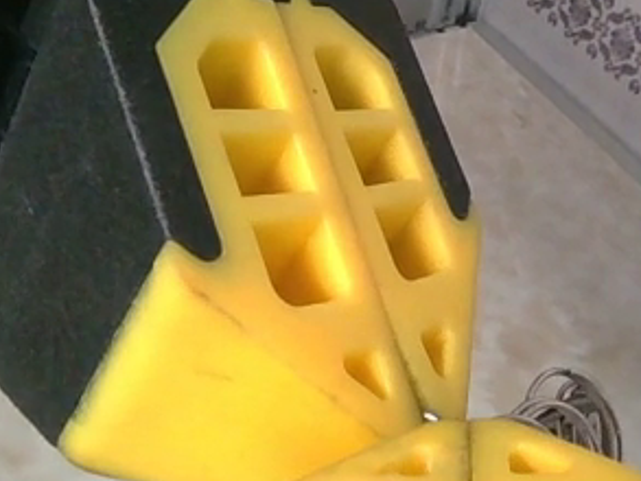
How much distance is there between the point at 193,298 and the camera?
0.295 ft

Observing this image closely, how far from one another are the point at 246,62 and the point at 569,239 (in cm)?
59.8

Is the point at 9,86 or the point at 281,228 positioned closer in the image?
the point at 281,228

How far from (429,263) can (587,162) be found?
25.96 inches

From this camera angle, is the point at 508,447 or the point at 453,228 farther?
the point at 453,228

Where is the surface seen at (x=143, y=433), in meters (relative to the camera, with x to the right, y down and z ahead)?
(-0.019, 0.021, 0.102)

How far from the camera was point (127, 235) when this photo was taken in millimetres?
95

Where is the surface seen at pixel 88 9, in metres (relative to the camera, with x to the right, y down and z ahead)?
(-0.025, -0.025, 0.096)

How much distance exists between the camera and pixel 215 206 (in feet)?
0.310

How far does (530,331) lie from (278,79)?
526 millimetres

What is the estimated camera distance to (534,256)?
0.655 m

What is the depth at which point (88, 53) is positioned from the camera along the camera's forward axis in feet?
0.318

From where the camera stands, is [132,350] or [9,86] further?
[9,86]

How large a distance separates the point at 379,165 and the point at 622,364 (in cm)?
51.8

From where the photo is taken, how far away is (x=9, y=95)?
122mm

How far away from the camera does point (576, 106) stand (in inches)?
31.43

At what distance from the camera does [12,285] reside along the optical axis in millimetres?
114

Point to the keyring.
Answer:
[567, 405]
